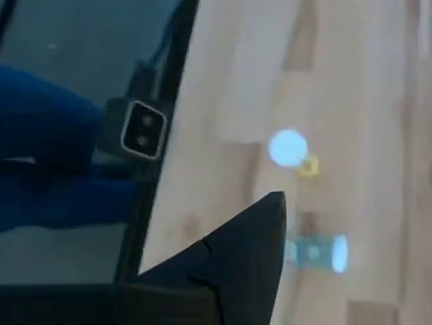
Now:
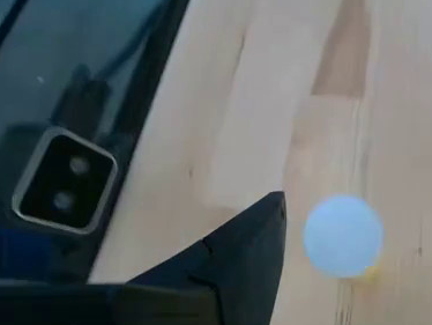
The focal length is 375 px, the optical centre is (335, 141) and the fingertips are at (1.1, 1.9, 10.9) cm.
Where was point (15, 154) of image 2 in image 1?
[116, 115]
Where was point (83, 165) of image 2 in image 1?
[149, 120]
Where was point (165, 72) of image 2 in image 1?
[188, 56]
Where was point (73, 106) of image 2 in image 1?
[138, 86]
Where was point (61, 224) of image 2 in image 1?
[143, 154]
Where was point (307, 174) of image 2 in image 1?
[280, 120]
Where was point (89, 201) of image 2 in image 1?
[154, 141]
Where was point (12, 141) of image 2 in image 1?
[112, 107]
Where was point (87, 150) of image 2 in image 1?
[150, 112]
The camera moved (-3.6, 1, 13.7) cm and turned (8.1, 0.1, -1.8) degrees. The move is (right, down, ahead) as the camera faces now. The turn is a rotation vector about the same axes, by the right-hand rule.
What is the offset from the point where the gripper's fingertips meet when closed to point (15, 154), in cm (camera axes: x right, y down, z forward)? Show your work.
In image 1: (116, 115)
Lens distortion: small
Corrected for the turn = (116, 115) rotated by (-8.1, -0.1, 1.8) degrees = (115, 161)
Parallax in x = 115 - 15 = 100 px
Pixels from centre = 115 - 335 = -220 px
Depth = (focal length * move right - pixels from centre * move ahead) / parallax = (375 * (-3.6) - (-220) * 13.7) / 100 = (-1350 - (-3014)) / 100 = 1664 / 100 = 16.6 cm
Right of the camera ~ -14.4 cm
Down from the camera ~ 0.6 cm
Offset = (right, down, depth) - fingertips = (-14.4, 0.6, 16.6) - (1.1, 1.9, 10.9) = (-15.5, -1.3, 5.7) cm
Between the fingers? no
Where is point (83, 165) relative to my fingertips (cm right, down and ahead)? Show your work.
In image 1: (149, 120)
Lens distortion: small
Corrected for the turn = (149, 120) rotated by (-8.1, -0.1, 1.8) degrees = (148, 167)
Parallax in x = 148 - 83 = 65 px
Pixels from centre = 148 - 335 = -187 px
Depth = (focal length * move right - pixels from centre * move ahead) / parallax = (375 * (-3.6) - (-187) * 13.7) / 65 = (-1350 - (-2561.9)) / 65 = 1211.9 / 65 = 18.6 cm
Right of the camera = (x - centre x) * depth / focal length = (83 - 335) * 18.6 / 375 = -12.5 cm
Down from the camera = (y - centre y) * depth / focal length = (165 - 141) * 18.6 / 375 = 1.2 cm
Offset = (right, down, depth) - fingertips = (-12.5, 1.2, 18.6) - (1.1, 1.9, 10.9) = (-13.6, -0.7, 7.7) cm
Between the fingers? no
